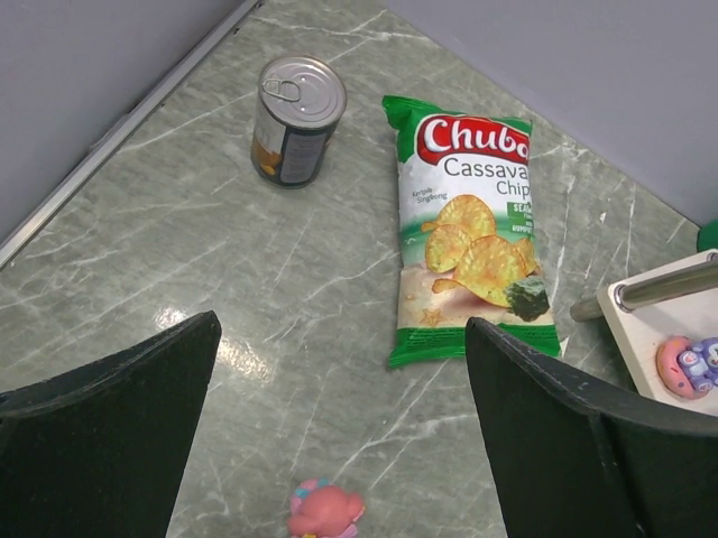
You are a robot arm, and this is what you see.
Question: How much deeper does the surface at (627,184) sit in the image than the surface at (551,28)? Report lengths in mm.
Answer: Approx. 101 mm.

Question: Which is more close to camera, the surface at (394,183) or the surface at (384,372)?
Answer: The surface at (384,372).

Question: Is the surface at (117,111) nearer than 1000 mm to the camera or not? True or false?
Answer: True.

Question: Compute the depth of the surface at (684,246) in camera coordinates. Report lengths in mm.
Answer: Approx. 604 mm.

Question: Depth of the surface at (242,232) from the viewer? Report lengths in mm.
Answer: Approx. 427 mm.

